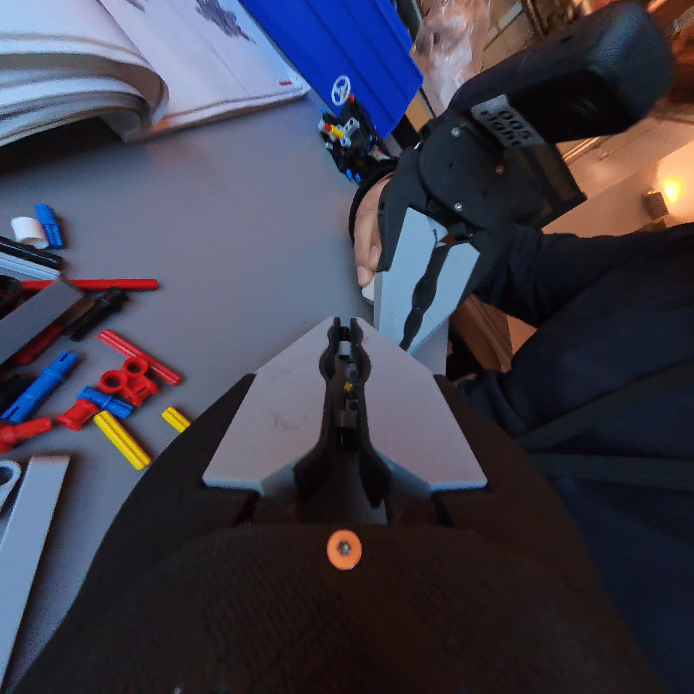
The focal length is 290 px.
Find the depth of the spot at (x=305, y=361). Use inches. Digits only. 4.0
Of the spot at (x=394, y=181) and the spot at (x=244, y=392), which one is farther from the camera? spot at (x=394, y=181)
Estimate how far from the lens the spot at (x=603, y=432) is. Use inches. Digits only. 8.9
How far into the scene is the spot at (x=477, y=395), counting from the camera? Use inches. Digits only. 13.0
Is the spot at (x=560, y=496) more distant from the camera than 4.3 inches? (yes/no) yes
